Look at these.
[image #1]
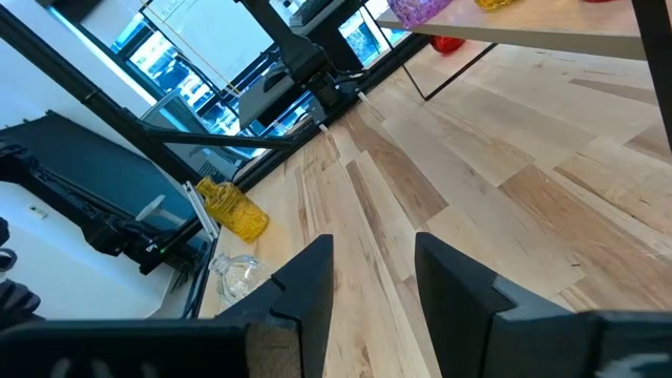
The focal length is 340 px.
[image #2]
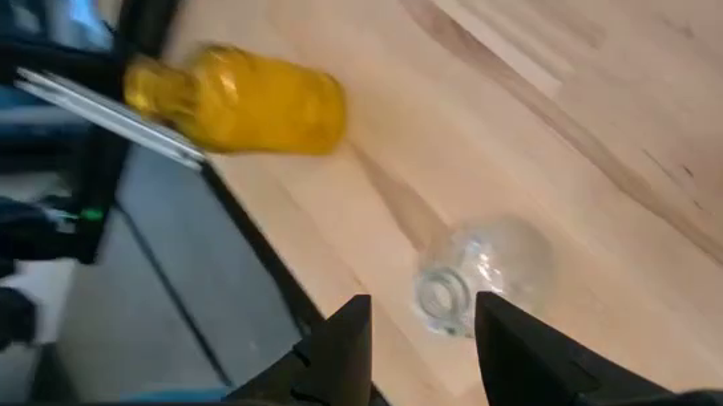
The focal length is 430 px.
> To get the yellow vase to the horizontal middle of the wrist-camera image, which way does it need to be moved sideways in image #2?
Right.
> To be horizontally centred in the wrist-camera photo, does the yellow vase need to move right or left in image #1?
Right.
